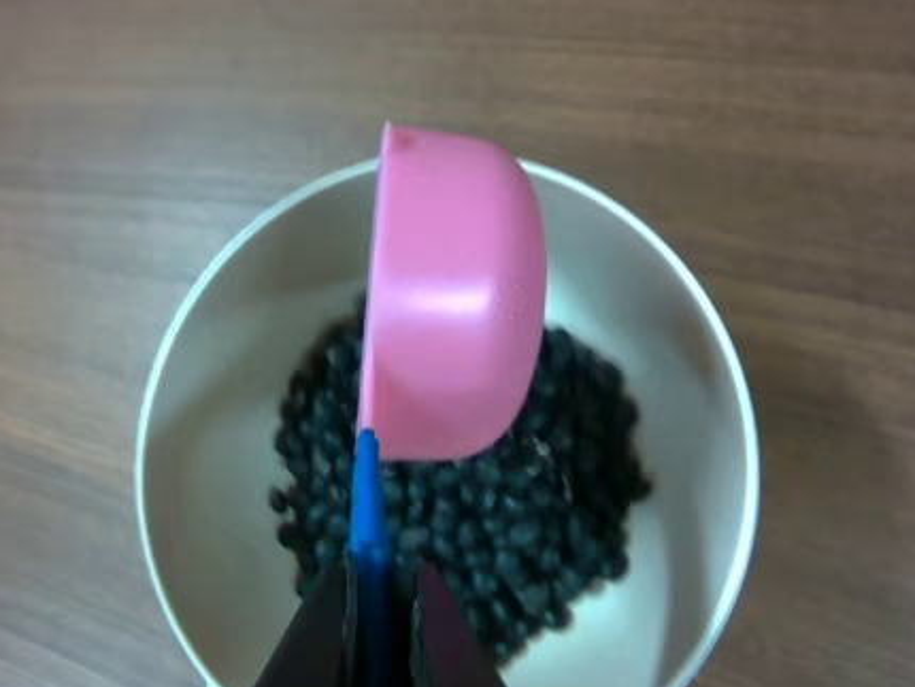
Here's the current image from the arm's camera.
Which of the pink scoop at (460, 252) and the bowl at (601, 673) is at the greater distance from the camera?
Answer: The bowl is further.
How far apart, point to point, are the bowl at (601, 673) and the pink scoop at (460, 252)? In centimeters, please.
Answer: It comes to 12.5 cm.
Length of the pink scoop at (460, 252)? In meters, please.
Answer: Probably 0.063 m.
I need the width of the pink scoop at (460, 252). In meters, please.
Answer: Maybe 0.034 m.
